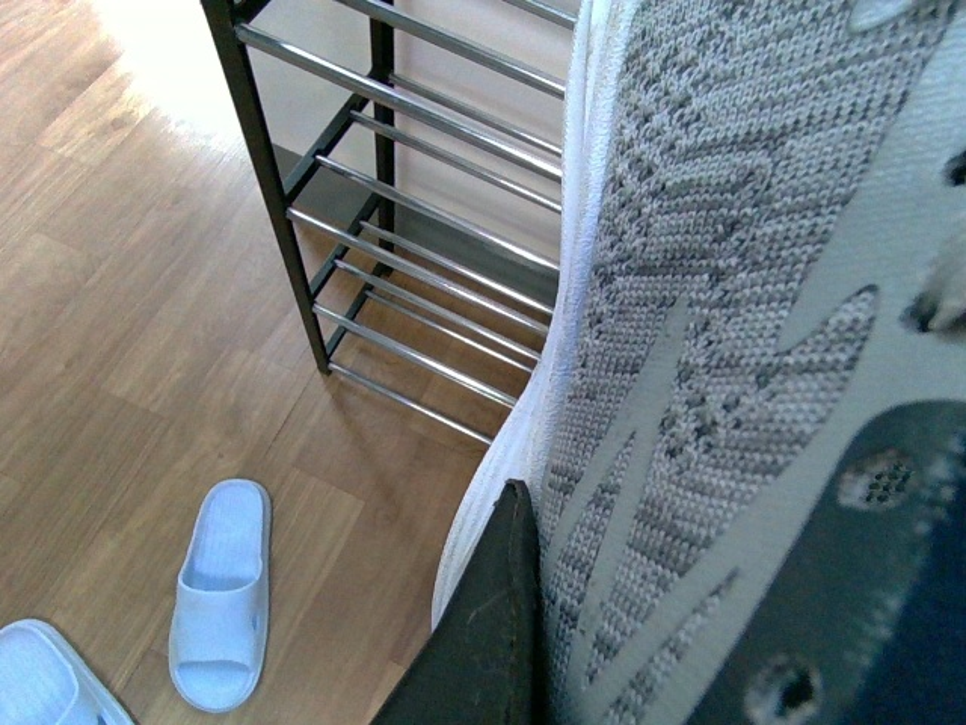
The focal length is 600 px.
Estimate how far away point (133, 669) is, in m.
0.568
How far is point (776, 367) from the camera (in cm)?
6.1
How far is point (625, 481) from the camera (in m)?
0.072
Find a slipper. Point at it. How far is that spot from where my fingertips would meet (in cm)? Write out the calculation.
Where the fingertips would meet: at (534, 496), depth ≈ 10.2 cm
Slipper: at (219, 626), depth ≈ 57.7 cm
Forward = object depth - fingertip depth = 57.7 - 10.2 = 47.5 cm
Right of the fingertips ≈ -26.2 cm
Down from the fingertips ≈ 22.6 cm
Total distance = sqrt(forward^2 + right^2 + down^2) = sqrt(47.5^2 + (-26.2)^2 + 22.6^2) = 58.8 cm
